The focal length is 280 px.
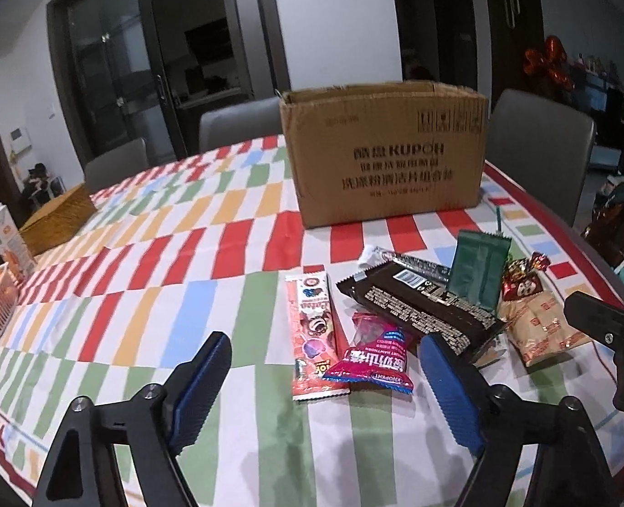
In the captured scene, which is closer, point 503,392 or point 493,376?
point 503,392

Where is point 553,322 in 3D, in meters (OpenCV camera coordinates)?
(0.171, 0.048, 0.139)

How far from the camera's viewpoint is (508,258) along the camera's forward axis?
22.6cm

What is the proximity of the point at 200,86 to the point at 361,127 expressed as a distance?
3.87m

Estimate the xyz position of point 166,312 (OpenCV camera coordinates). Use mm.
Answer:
(-157, 62, 269)

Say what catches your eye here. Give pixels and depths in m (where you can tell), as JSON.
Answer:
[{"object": "tan biscuit bag", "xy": [539, 328], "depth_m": 0.141}, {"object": "green pack", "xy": [478, 269], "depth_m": 0.207}, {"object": "dark brown bar", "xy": [419, 306], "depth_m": 0.179}, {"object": "open cardboard box", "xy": [386, 155], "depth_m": 0.279}, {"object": "pink hawthorn packet", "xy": [373, 355], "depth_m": 0.167}, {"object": "carton", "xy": [9, 242]}]

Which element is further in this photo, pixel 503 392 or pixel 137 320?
pixel 137 320

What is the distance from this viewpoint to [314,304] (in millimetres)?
235

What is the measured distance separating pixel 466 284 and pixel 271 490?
21.0 centimetres

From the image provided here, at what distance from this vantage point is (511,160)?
661mm

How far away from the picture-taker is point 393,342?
17.2cm

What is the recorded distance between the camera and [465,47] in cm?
199.7

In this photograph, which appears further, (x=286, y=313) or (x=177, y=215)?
(x=177, y=215)

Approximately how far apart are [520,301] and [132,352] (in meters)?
0.36

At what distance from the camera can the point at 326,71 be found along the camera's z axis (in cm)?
123.4

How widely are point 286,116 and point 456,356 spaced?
9.96 inches

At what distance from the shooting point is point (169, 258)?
0.35 metres

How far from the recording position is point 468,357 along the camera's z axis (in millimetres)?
138
